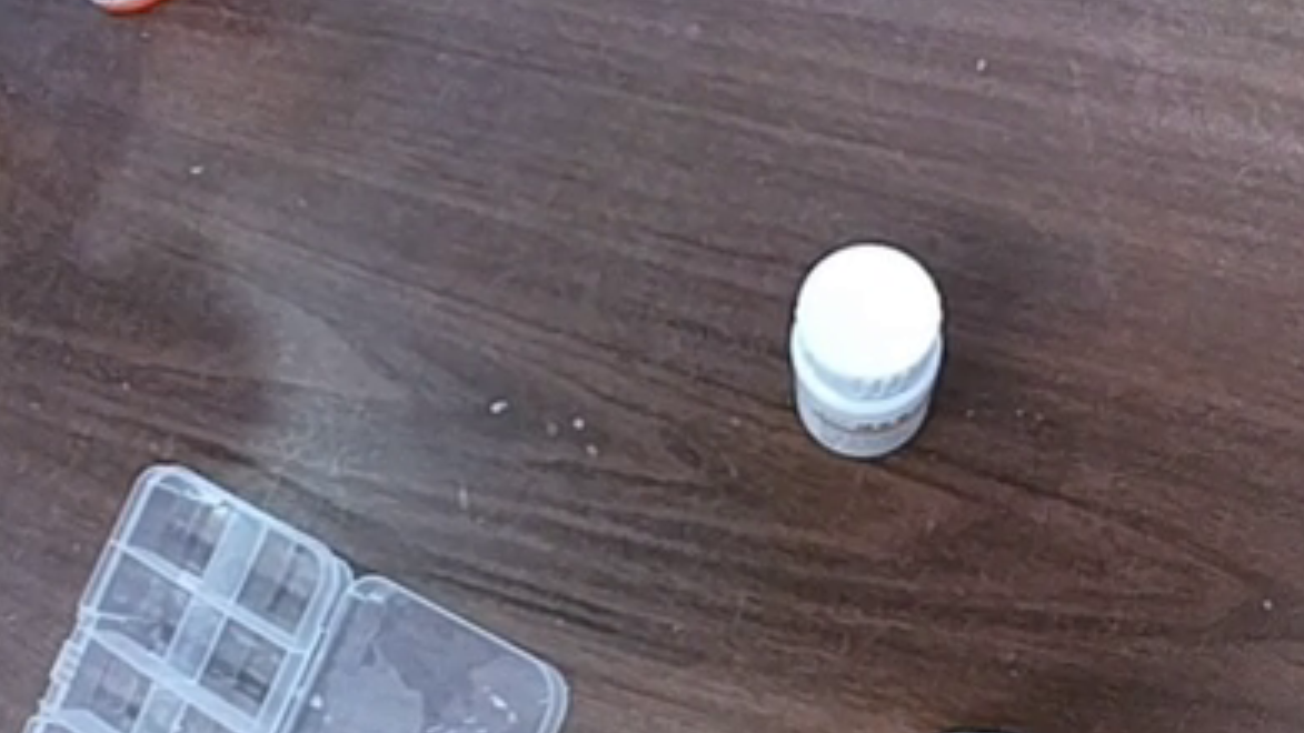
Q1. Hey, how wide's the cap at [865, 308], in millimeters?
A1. The cap at [865, 308]: about 29 mm.

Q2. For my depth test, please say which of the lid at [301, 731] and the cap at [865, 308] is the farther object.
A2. It would be the lid.

